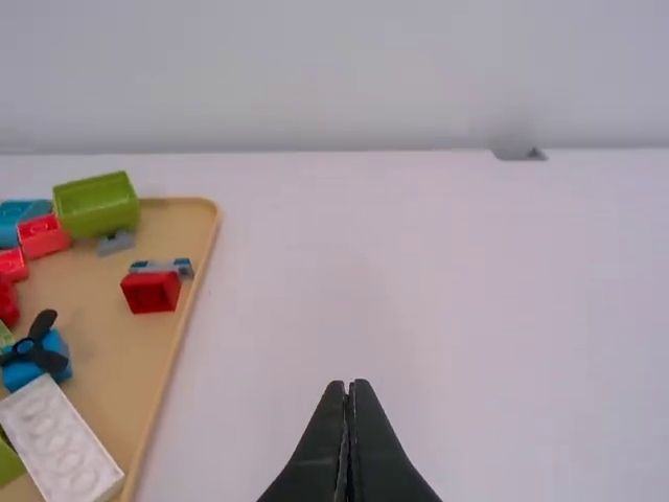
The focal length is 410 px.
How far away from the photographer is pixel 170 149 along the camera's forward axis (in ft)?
1.831

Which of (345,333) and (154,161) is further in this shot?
(154,161)

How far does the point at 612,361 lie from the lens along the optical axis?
0.955 feet

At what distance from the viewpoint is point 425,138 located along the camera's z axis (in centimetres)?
56.2

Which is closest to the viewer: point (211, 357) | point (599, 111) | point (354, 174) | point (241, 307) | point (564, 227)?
point (211, 357)

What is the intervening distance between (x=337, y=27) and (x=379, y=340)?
0.371 metres

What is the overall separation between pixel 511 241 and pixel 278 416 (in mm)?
273

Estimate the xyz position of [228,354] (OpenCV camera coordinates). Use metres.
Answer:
(-0.083, 0.071, 0.294)

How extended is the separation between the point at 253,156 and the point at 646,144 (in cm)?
55.3

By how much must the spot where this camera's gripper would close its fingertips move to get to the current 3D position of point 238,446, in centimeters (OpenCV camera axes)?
(-6.3, 8.0, 14.9)

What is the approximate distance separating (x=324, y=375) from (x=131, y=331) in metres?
0.151

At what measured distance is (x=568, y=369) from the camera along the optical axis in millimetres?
285

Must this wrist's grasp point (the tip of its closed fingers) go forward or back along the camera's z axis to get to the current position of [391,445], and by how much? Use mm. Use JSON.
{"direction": "back", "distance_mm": 31}

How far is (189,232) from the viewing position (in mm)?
398

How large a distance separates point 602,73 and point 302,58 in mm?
381

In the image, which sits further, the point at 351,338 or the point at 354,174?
the point at 354,174

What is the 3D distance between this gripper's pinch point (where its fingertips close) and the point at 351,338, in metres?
0.213

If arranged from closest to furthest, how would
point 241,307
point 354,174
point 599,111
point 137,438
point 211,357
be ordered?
point 137,438 → point 211,357 → point 241,307 → point 354,174 → point 599,111

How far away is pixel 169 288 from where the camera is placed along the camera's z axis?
31.6 centimetres

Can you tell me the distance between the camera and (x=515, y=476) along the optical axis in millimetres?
232

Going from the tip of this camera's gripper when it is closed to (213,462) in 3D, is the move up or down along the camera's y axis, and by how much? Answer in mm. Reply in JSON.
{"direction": "down", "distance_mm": 87}

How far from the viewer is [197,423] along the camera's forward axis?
0.255 metres

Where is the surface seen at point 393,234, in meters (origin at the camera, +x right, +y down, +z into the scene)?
(0.049, -0.020, 0.403)

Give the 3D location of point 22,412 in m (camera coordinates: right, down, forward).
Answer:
(-0.189, 0.093, 0.238)

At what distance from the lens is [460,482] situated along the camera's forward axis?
0.751 ft

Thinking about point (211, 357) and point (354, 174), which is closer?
point (211, 357)

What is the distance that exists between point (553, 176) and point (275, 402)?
1.388 ft
